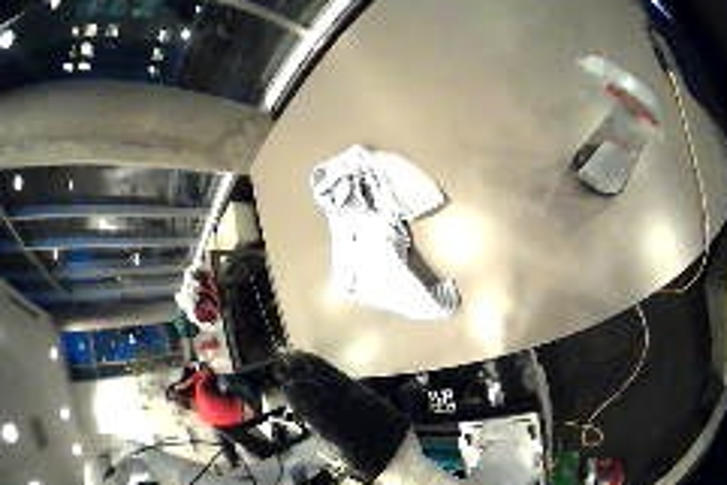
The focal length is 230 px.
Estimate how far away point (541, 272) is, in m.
0.277
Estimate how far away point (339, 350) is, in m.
0.613
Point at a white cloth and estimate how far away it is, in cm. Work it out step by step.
Location: (369, 191)
Endpoints: (372, 152), (393, 311)
Size in the image = sqrt((393 - 372)**2 + (311 - 152)**2) = 160 px
Real size ~ 33.6 cm
Distance = focal length * real size / size in the image = 230 * 33.6 / 160 = 48.3 cm
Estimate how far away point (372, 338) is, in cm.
52.9
